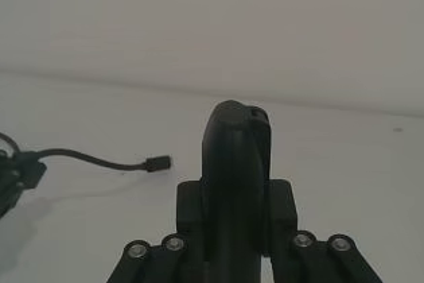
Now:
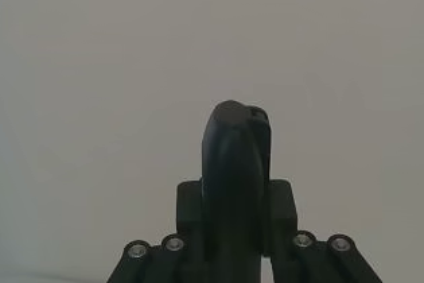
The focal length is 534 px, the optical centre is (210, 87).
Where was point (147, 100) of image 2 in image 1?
out of view
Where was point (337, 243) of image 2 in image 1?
on the gripper
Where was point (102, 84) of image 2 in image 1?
out of view
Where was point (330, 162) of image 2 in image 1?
out of view
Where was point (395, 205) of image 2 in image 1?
out of view
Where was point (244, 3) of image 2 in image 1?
out of view
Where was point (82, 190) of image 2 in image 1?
out of view
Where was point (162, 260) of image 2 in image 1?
on the gripper
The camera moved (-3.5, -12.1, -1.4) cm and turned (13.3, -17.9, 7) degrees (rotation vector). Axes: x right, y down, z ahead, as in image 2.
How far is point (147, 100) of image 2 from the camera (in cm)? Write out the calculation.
Match in image 1: out of view, so can't triangulate
Estimated depth ≈ 64.4 cm
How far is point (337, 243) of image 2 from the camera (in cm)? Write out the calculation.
Match in image 1: it moves with the camera, so can't triangulate
Estimated depth ≈ 14.8 cm
